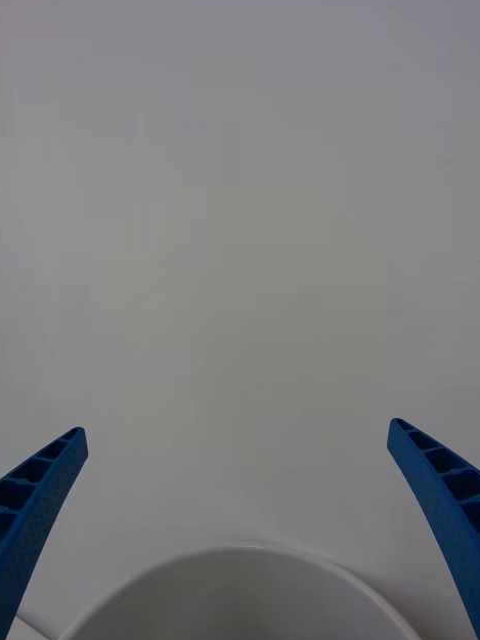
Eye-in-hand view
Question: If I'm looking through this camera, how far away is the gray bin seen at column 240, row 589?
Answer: 27.2 cm

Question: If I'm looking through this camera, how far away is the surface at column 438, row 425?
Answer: 20.5 cm

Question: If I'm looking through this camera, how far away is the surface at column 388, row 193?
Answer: 20.2 cm

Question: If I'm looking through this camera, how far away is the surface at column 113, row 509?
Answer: 36.2 cm

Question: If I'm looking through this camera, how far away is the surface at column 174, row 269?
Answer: 27.8 cm

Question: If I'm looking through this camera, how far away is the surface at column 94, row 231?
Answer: 31.4 cm

